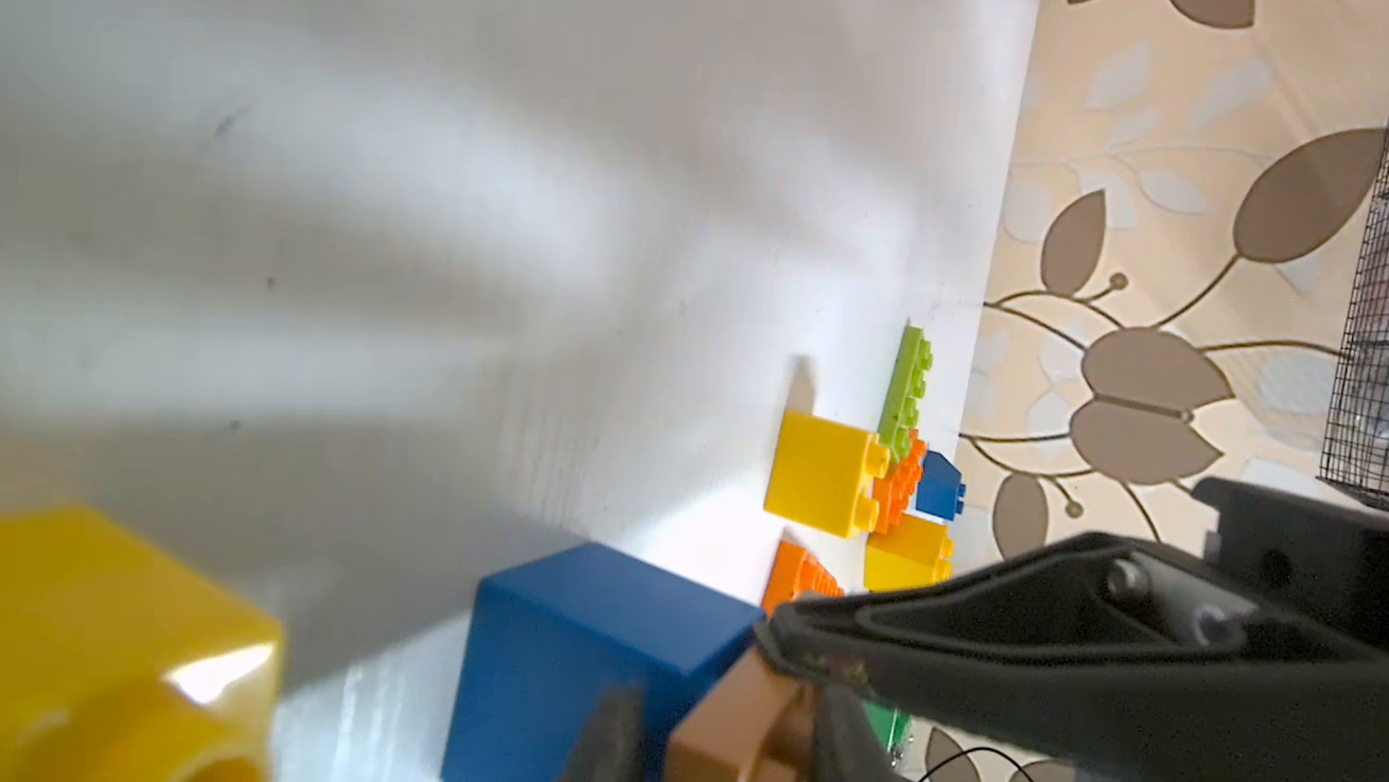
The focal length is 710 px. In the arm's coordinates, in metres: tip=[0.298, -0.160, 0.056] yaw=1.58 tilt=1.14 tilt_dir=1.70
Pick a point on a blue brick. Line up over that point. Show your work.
Blue brick: pixel (585, 621)
Where the gripper would land: (577, 663)
Error right in the picture ≈ 0.003 m
Error up in the picture ≈ 0.005 m
Picture right, in the arm's axes = (cos(yaw), sin(yaw)) = (cos(1.58), sin(1.58)) = (-0.009, 1.000)
Picture up, in the arm's axes = (-sin(yaw), cos(yaw)) = (-1.000, -0.009)
Move = error right · picture right + error up · picture up = 0.003 · (-0.009, 1.000) + 0.005 · (-1.000, -0.009) = (-0.005, 0.003) m
Target = tip + move = (0.298, -0.160) + (-0.005, 0.003) = (0.293, -0.157) m
Distance to move = √((-0.005)² + 0.003²) = 0.006 m
Lined up before the move (within 0.02 m)? 0.006 < 0.02, so yes
